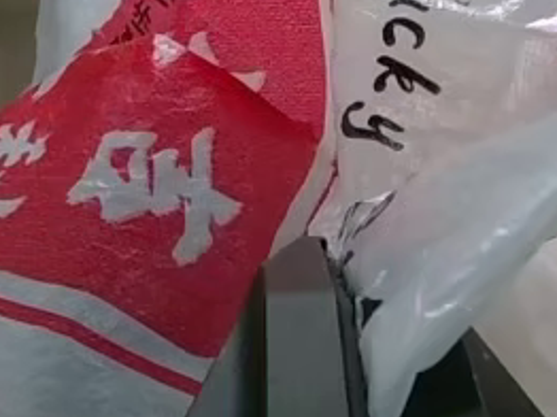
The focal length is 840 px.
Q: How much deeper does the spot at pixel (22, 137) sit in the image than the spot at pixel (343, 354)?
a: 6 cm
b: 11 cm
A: a
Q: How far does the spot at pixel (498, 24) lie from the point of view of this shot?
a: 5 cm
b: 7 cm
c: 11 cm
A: c
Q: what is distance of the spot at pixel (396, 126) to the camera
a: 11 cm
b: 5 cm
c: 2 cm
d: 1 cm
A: a
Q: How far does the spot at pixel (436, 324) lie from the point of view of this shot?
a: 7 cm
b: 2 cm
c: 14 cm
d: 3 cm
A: a
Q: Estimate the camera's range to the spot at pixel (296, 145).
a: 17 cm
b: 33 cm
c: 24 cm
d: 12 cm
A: d
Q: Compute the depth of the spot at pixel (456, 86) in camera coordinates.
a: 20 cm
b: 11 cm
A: b
